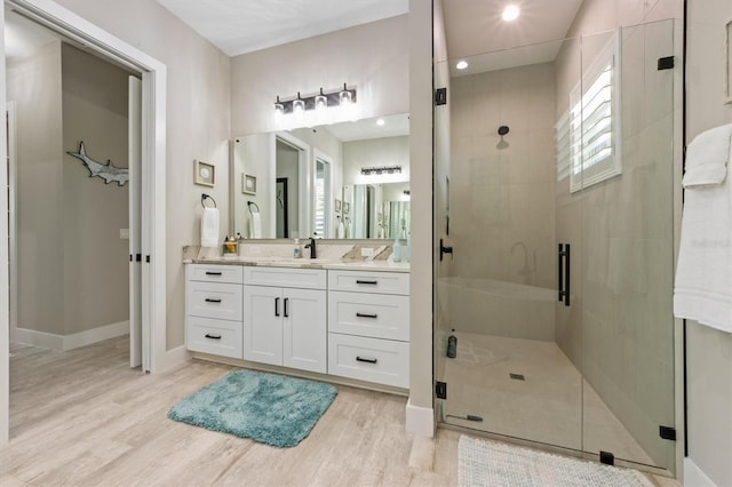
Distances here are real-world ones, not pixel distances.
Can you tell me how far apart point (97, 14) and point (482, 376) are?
334 centimetres

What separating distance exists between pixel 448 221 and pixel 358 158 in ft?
3.83

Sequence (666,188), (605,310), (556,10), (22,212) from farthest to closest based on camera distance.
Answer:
(22,212)
(556,10)
(605,310)
(666,188)

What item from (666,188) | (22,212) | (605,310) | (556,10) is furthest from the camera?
(22,212)

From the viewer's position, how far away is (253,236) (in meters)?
3.02

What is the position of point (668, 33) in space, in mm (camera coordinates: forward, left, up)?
(1354, -1319, 915)

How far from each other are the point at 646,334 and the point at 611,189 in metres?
0.73

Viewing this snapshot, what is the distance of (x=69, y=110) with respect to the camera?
292 cm

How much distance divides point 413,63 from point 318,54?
1543 mm

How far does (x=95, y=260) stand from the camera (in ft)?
10.3

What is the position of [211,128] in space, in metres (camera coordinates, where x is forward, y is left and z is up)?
(2.89, 1.44, 1.07)

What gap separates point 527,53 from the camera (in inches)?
69.7

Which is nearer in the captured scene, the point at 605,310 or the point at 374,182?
the point at 605,310

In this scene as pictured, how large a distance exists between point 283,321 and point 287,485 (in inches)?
43.4

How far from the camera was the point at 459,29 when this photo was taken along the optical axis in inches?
100

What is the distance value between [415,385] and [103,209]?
3563 millimetres

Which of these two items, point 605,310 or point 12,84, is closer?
point 605,310

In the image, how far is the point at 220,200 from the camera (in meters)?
3.01

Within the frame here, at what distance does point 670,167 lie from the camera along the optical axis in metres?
1.36

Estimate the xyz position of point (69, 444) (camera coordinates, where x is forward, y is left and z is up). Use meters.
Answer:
(1.55, 1.48, -1.00)

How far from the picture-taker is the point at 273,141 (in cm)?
292

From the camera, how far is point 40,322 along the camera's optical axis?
2959mm

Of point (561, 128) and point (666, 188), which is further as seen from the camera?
point (561, 128)
